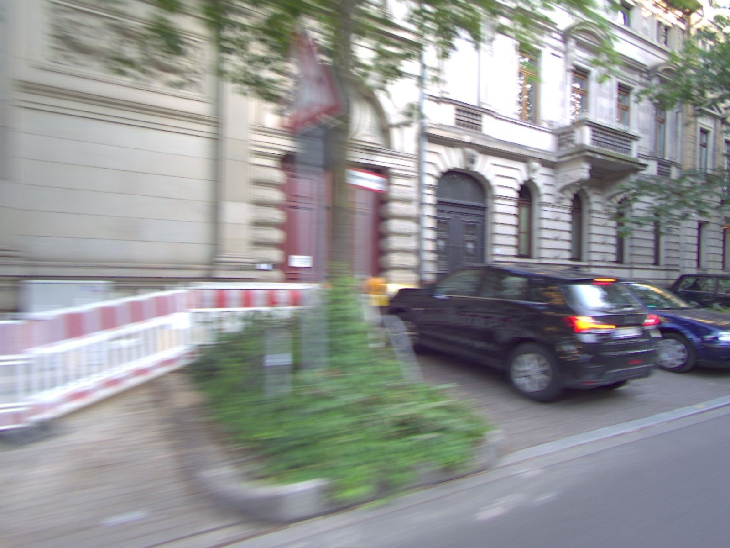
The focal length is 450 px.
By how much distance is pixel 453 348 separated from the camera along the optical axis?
22.1 ft

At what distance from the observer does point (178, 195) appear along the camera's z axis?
8.49 metres

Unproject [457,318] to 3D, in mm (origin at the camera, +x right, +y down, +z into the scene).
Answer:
(1819, 830, 8877)

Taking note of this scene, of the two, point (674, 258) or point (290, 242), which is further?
point (674, 258)

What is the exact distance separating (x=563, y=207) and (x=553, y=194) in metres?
0.78

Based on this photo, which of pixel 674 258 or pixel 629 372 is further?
pixel 674 258

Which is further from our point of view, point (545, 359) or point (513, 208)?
point (513, 208)

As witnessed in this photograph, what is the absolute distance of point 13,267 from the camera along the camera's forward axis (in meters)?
6.89

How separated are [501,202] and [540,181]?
1948 mm

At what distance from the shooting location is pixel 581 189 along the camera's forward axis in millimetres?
15432

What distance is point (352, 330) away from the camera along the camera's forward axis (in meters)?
4.19

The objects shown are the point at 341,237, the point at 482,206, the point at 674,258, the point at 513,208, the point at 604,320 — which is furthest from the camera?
the point at 674,258

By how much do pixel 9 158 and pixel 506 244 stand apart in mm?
11837

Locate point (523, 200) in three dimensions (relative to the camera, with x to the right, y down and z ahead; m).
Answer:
(5.04, -2.25, 14.49)

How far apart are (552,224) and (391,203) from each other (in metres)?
6.36

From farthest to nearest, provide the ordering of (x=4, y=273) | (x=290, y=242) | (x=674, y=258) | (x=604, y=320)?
1. (x=674, y=258)
2. (x=290, y=242)
3. (x=4, y=273)
4. (x=604, y=320)

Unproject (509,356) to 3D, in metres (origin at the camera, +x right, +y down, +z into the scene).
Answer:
(1.84, 1.02, 5.80)

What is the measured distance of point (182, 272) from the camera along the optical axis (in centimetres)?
843

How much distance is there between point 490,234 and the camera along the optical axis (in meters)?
13.2

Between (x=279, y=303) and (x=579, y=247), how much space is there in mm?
12289

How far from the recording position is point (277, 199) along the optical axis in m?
9.65

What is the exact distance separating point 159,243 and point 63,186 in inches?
69.2

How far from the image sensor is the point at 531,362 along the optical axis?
5.54 m
